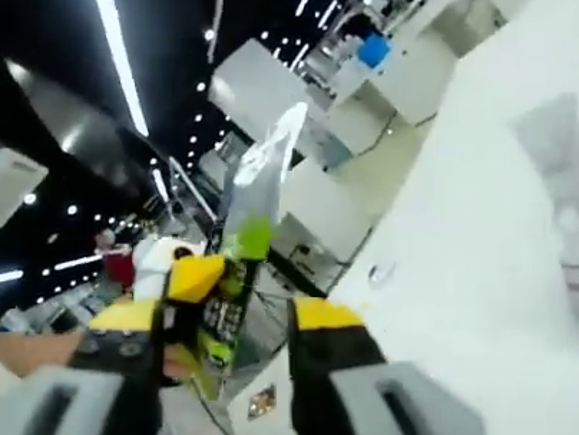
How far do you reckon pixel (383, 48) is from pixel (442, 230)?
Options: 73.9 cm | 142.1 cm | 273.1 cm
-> 273.1 cm
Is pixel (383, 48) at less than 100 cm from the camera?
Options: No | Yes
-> No
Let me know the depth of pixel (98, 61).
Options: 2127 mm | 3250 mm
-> 2127 mm
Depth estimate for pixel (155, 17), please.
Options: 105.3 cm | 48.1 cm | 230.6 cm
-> 230.6 cm
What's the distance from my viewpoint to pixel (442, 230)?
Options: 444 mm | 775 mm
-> 444 mm
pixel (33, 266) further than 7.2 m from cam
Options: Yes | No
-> No
